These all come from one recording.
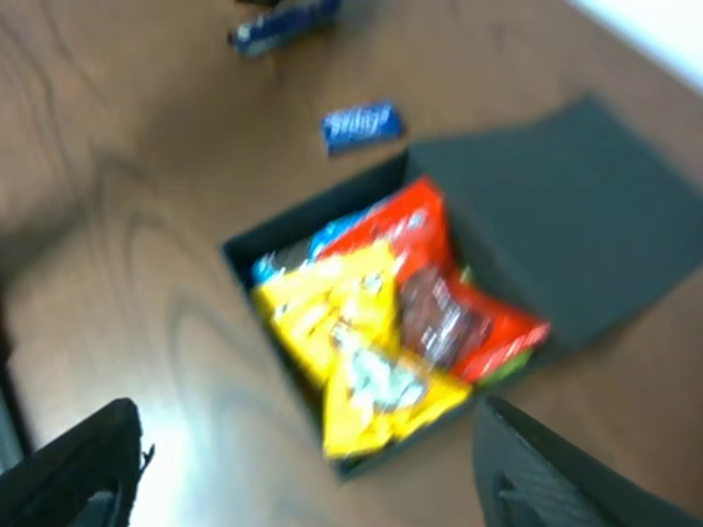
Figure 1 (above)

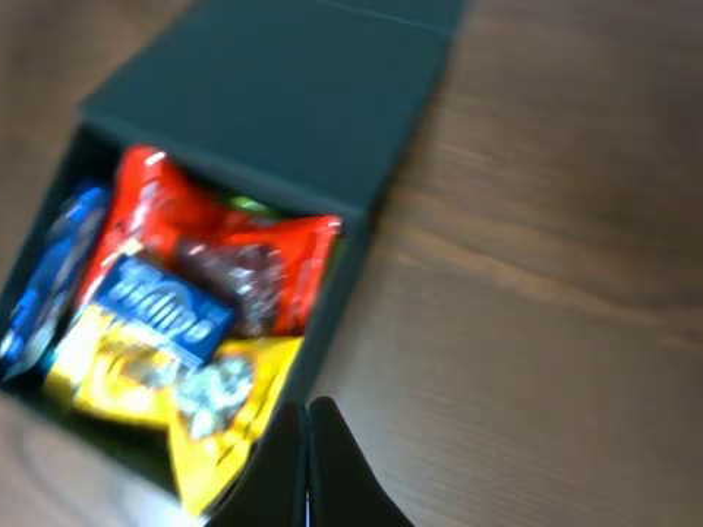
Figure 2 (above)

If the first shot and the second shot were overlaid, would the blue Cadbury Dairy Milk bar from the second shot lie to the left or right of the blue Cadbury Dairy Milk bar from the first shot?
left
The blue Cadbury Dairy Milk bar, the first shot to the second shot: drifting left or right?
left
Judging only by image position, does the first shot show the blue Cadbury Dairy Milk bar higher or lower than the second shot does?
higher
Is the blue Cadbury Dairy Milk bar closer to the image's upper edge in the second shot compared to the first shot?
no
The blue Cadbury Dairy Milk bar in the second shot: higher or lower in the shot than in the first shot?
lower
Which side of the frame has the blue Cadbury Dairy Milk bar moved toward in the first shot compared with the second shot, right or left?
right
